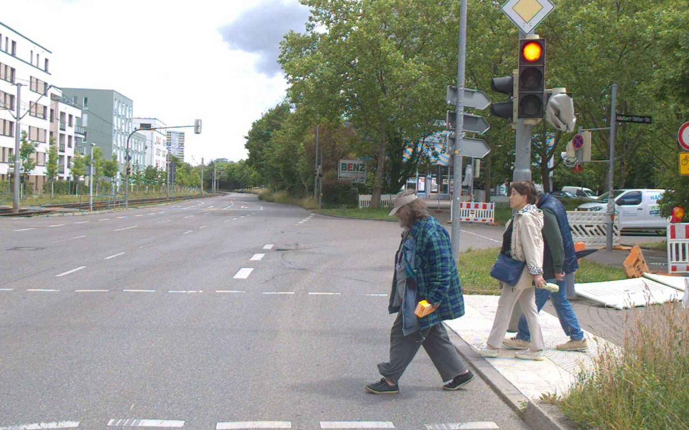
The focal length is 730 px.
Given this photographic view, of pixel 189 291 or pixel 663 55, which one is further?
pixel 663 55

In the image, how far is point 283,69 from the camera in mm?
45203

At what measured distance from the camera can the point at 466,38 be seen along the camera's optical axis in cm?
1399

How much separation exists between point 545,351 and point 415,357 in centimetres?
169

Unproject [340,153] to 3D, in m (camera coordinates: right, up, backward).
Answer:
(-0.31, 4.75, -59.12)

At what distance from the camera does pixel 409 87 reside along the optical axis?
4058 centimetres

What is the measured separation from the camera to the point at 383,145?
46745mm

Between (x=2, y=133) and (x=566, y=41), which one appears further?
(x=2, y=133)

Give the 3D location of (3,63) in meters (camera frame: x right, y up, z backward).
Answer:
(-36.95, 15.70, -77.23)

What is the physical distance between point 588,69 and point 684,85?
22121 millimetres

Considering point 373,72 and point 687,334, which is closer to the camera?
point 687,334

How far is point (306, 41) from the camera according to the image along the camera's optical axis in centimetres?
4384

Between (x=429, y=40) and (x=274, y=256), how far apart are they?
1332 inches

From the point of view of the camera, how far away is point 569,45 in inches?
1395

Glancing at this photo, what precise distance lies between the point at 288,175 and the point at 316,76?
1308 inches

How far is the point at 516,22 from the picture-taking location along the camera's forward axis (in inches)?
315

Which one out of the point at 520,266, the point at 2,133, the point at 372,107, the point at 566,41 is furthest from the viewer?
the point at 2,133

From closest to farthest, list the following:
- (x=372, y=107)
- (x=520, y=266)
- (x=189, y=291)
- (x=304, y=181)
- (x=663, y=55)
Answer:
(x=520, y=266) < (x=189, y=291) < (x=663, y=55) < (x=372, y=107) < (x=304, y=181)

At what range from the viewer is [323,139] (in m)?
59.1

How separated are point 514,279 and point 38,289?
7.63m

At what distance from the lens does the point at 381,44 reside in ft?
134

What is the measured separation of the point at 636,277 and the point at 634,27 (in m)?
21.9

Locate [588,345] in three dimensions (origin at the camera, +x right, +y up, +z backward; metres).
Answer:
(2.36, -1.21, -7.16)
